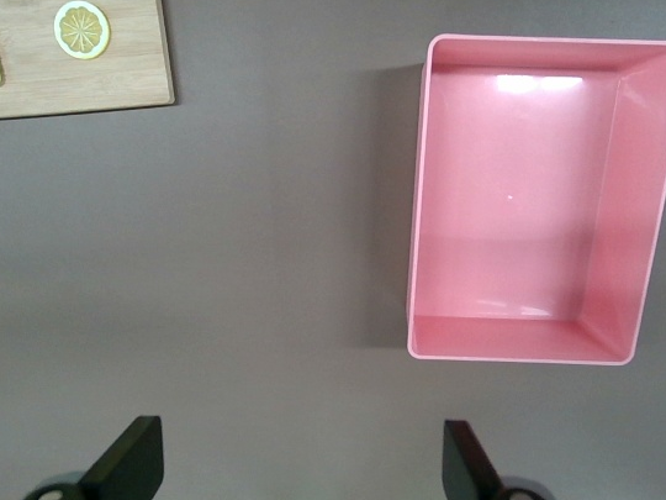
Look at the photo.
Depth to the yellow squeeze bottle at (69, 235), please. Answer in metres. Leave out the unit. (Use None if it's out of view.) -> None
